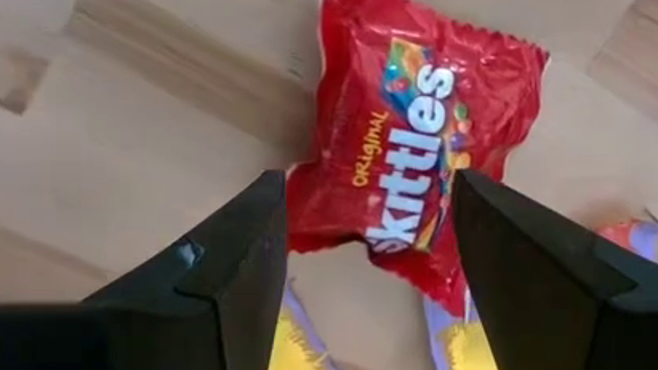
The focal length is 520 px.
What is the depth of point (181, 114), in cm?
14.4
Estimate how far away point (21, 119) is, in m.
0.140
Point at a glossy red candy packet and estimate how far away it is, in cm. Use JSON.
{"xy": [410, 151], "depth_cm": 13.0}
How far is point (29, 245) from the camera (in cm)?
15.0
